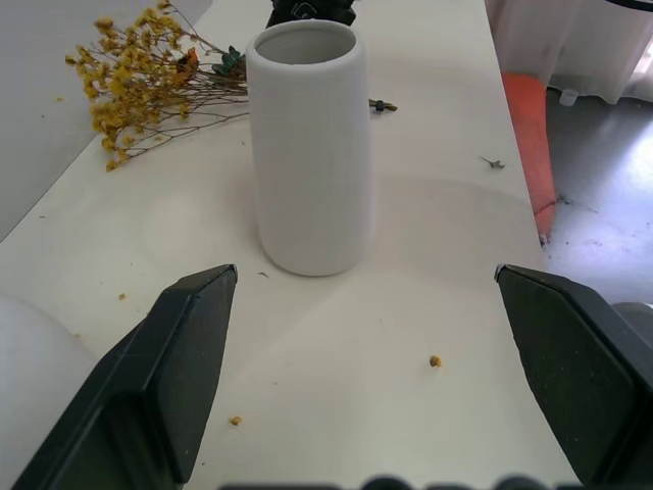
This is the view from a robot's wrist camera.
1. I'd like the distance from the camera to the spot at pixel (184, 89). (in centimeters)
roughly 37.5 centimeters
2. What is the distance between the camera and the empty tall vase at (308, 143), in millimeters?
roughly 201 millimeters
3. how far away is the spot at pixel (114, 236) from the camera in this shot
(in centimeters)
roughly 30.6 centimeters
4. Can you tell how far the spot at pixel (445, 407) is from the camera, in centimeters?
roughly 21.5 centimeters
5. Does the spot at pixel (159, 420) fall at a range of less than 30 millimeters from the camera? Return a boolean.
false
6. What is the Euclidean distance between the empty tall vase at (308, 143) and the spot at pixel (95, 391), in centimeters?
roughly 16.2 centimeters
